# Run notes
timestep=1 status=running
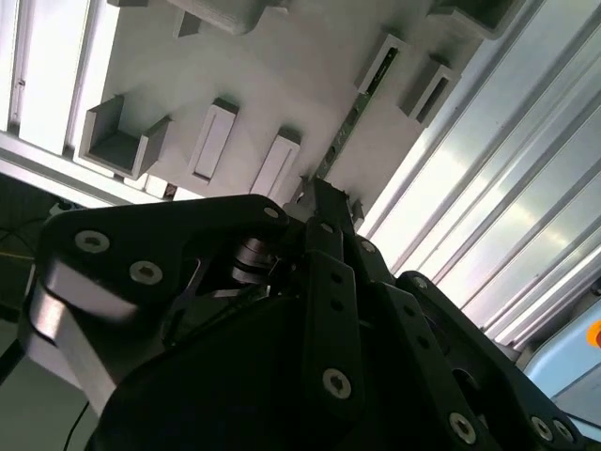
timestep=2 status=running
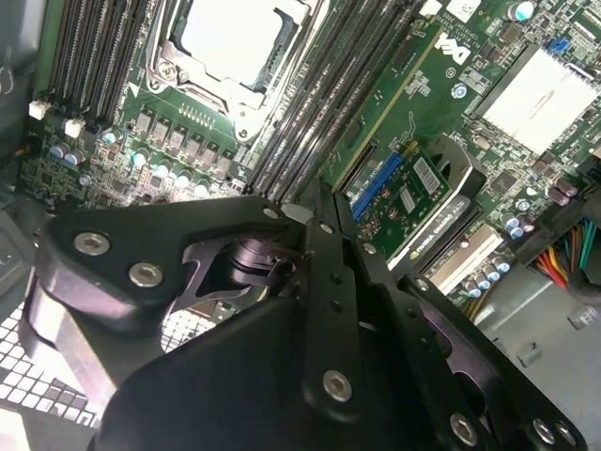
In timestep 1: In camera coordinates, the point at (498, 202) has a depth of 292 millimeters.
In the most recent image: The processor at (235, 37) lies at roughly 189 millimeters from the camera.
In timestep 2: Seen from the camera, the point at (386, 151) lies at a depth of 225 millimeters.
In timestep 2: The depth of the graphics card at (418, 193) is 180 millimeters.
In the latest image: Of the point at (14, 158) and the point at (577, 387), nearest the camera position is the point at (577, 387).
